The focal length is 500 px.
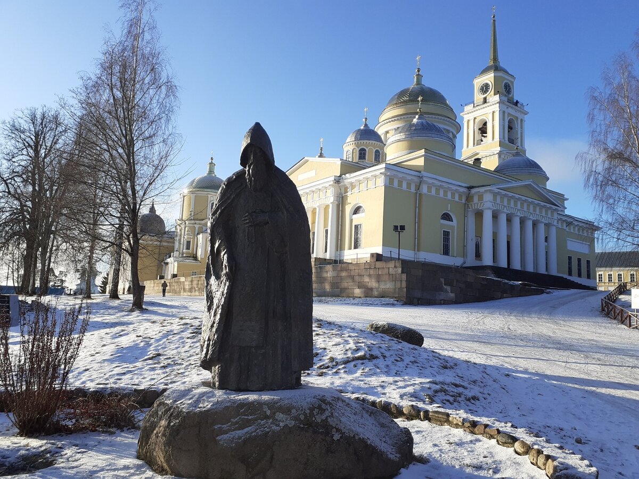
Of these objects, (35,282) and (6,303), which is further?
(35,282)

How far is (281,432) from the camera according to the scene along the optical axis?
3496 millimetres

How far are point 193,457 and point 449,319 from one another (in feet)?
46.7

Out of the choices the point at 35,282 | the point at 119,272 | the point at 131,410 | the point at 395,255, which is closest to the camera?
the point at 131,410

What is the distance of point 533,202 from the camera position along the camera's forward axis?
125 feet

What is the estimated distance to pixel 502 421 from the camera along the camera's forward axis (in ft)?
18.3

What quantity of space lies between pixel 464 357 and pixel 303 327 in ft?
20.8

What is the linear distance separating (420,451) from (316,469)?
148 cm

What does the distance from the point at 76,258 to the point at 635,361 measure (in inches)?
811

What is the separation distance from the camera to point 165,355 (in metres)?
8.63

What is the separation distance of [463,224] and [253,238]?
3337 cm

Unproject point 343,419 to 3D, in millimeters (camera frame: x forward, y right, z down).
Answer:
(3746, 179, 1355)

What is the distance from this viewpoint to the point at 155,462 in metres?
3.77

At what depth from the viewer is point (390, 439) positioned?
4.00m

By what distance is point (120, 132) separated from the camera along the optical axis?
16.6m

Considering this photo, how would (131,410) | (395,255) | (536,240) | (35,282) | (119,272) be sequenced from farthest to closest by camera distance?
(536,240)
(395,255)
(35,282)
(119,272)
(131,410)

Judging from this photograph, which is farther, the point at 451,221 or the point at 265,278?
the point at 451,221

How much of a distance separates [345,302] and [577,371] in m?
14.3

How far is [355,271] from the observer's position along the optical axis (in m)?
24.6

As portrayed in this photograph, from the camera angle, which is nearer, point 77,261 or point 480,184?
point 77,261

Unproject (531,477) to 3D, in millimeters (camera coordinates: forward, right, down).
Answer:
(4016, 1715, 1921)

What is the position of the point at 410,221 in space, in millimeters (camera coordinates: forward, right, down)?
(33094, 6081, -1223)

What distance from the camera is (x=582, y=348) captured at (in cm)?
1174
